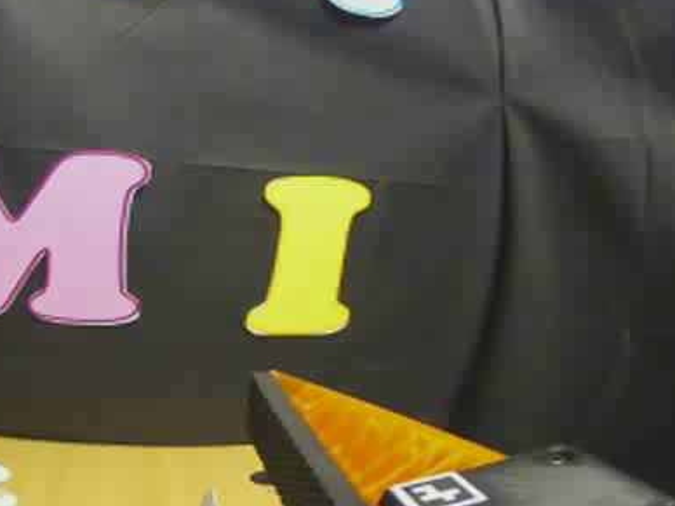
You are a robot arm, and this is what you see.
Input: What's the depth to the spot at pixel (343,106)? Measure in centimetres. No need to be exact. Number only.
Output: 82
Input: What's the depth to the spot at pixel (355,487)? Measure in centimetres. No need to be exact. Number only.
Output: 9
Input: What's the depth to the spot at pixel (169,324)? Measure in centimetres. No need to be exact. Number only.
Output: 73
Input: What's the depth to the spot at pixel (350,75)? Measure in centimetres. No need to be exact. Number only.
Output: 82
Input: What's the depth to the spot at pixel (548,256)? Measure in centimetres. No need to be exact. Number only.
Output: 91
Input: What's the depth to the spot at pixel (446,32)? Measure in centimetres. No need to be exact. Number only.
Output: 91
